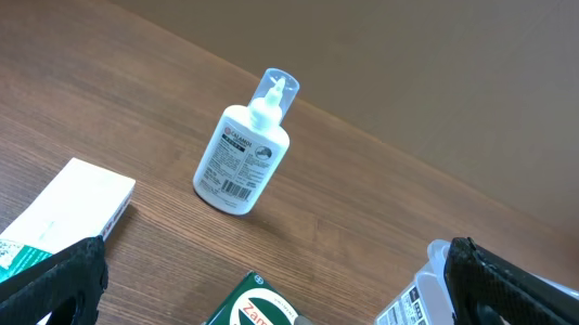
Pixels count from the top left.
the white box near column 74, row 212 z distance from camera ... 23 cm
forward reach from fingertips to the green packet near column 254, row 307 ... 9 cm
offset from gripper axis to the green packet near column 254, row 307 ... Left by 2 cm, then down by 14 cm
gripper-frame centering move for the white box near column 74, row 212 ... Left by 14 cm, then down by 8 cm
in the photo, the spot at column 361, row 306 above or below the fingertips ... Below
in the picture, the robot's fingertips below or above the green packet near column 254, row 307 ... Above
